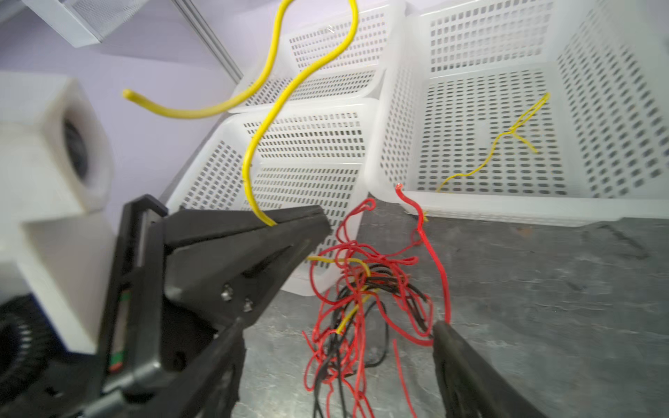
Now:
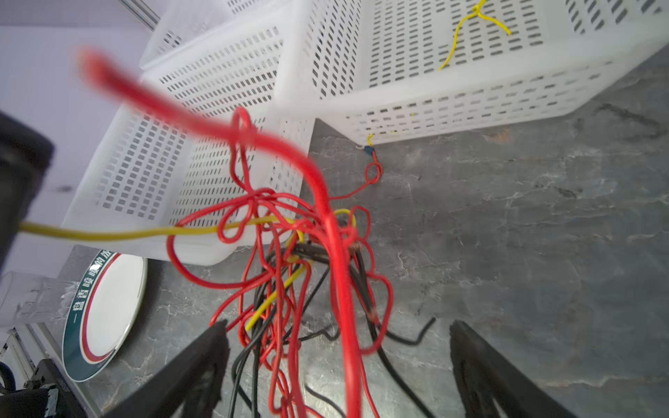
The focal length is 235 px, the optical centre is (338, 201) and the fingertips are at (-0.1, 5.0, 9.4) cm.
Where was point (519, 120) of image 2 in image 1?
[540, 223]
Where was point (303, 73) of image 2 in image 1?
[378, 160]
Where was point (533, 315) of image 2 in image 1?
[545, 378]
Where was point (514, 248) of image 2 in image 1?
[532, 323]
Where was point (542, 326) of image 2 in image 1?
[551, 389]
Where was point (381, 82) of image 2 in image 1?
[430, 166]
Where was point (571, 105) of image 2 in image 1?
[581, 223]
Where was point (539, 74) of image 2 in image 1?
[562, 217]
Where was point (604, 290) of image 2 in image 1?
[600, 368]
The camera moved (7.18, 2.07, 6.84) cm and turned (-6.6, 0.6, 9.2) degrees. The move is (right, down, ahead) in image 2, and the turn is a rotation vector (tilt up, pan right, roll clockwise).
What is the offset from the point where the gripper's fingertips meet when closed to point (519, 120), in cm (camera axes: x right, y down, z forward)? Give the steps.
Match in image 1: (540, 223)
Lens distortion: small, but non-square pixels can throw off triangulation
Estimated depth ≈ 19.8 cm
Right of the camera ≈ 15.3 cm
Down from the camera ≈ -6.4 cm
Offset = (right, down, depth) − fingertips = (15.3, -6.4, 19.8) − (-0.1, 5.0, 9.4) = (15.4, -11.4, 10.4) cm
Between the fingers? no
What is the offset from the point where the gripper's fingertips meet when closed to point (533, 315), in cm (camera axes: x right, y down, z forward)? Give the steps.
Match in image 1: (545, 378)
Lens distortion: small
Without the rotation = (545, 378) rotated by (6.6, -0.6, -9.2) degrees = (549, 306)
Disparity in x = 549 − 533 = 16 px
Pixels from centre = 549 − 338 = 211 px
Depth = (focal length × move right − pixels from centre × move ahead) ÷ disparity = (235 × 7.18 − 211 × 6.84) ÷ 16 = (1687.3 − 1443.24) ÷ 16 = 244.06 ÷ 16 = 15.3 cm
Right of the camera ≈ 12.8 cm
Down from the camera ≈ 7.0 cm
Offset = (right, down, depth) − fingertips = (12.8, 7.0, 15.3) − (-0.1, 5.0, 9.4) = (12.9, 2.0, 5.9) cm
Between the fingers? no
